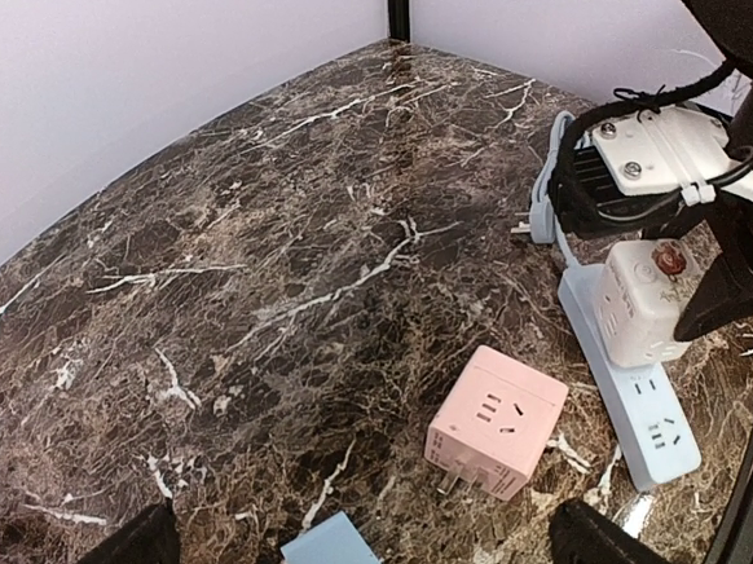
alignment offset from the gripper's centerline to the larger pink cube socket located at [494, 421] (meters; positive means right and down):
(0.066, 0.058)
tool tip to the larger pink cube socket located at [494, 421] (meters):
0.140
